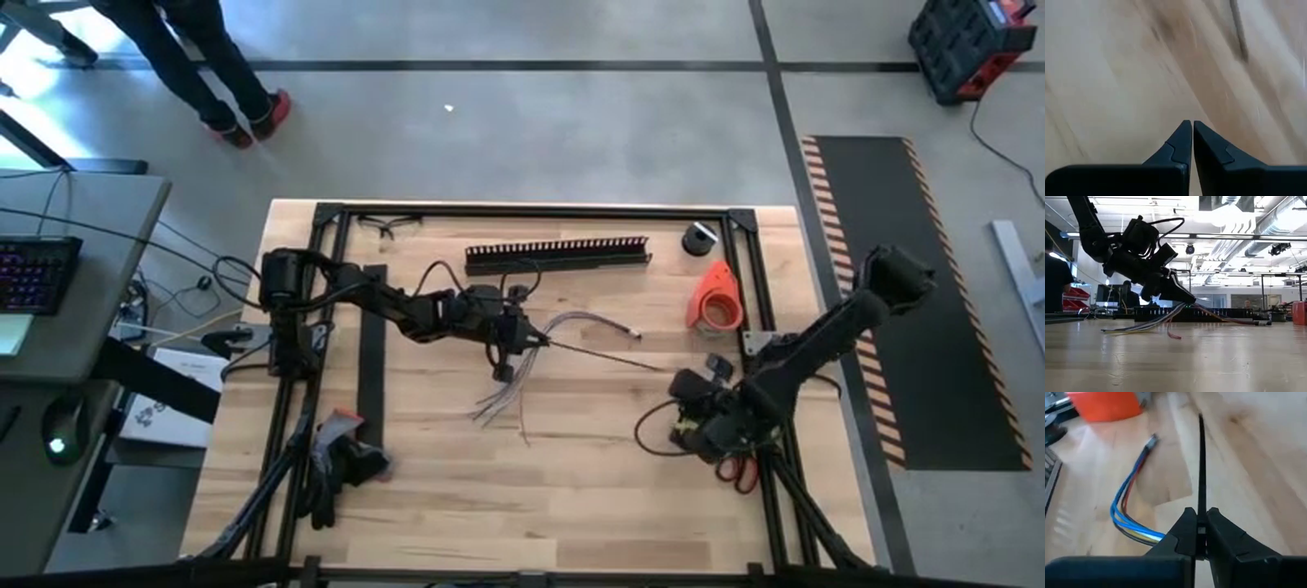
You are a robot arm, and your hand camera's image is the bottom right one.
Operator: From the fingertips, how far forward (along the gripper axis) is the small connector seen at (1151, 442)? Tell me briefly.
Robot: Around 7.3 inches to go.
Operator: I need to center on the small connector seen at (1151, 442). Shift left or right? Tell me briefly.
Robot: I'd say left.
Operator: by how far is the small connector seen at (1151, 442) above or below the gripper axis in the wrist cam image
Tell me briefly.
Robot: Moving 0.6 inches up aligns it.
